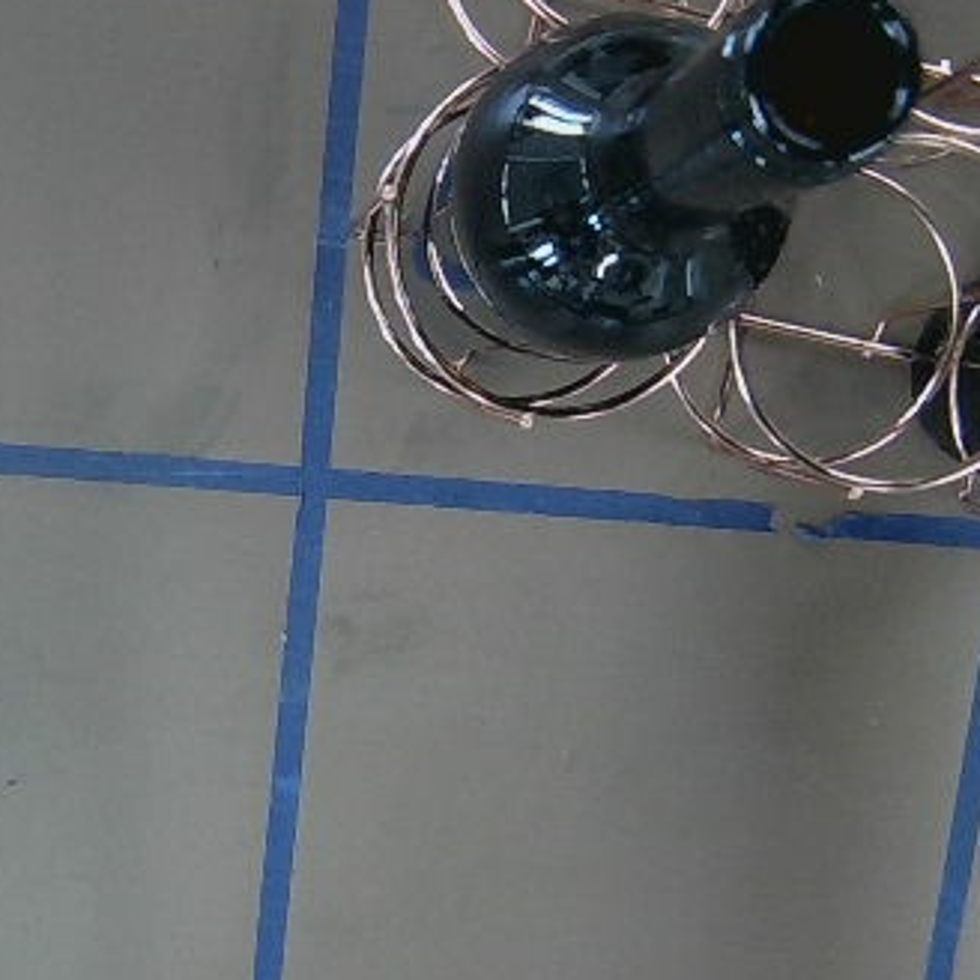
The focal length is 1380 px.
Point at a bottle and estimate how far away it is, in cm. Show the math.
Position in the image: (631, 162)
Edge pixels: (663, 18), (717, 321)
Apparent size = √((717 − 663)² + (321 − 18)²) = 308 px
Real size ≈ 6.2 cm
Distance from the camera = focal length × real size / apparent size = 1380 × 6.2 / 308 = 27.8 cm
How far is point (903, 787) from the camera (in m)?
0.478
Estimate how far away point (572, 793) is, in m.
0.474
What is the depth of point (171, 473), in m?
0.452
